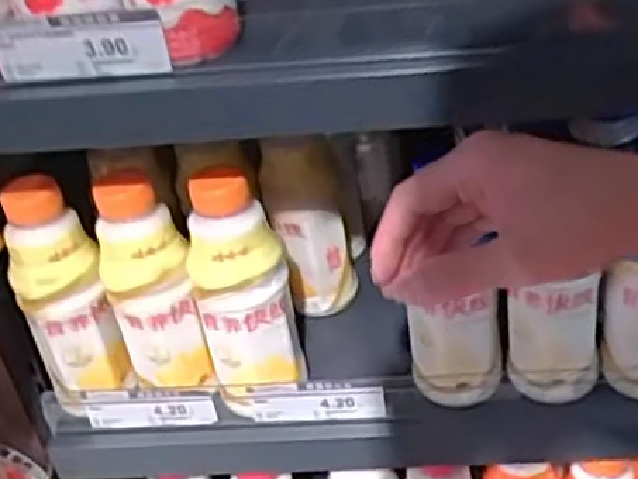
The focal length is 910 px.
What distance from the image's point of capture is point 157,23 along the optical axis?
503 mm

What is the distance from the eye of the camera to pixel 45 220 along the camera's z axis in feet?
2.110

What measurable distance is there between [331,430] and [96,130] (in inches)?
11.45

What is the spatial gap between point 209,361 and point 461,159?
1.159 ft

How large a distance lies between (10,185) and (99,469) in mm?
234

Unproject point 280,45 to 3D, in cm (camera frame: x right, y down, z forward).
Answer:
(-2.1, -10.9, 51.0)

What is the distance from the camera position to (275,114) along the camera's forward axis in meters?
0.512

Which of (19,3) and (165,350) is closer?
(19,3)

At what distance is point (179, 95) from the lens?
0.515m

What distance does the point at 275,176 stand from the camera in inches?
28.14

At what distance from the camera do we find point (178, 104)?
0.518 metres

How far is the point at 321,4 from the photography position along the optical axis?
0.490 meters

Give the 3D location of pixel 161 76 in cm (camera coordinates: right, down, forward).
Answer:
(-9.0, -9.3, 52.1)

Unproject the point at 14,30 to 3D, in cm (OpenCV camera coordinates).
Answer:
(-17.1, -11.8, 51.4)

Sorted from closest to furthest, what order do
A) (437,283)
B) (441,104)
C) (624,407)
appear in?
(437,283)
(441,104)
(624,407)

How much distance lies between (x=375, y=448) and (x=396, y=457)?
19 mm

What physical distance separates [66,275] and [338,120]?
255mm

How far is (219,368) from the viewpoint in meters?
0.678

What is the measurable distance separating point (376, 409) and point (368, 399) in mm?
11

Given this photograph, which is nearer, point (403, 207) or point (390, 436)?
point (403, 207)

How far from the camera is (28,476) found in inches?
31.65

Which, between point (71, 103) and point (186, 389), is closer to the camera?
point (71, 103)

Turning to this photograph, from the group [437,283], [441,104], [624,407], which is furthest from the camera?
[624,407]
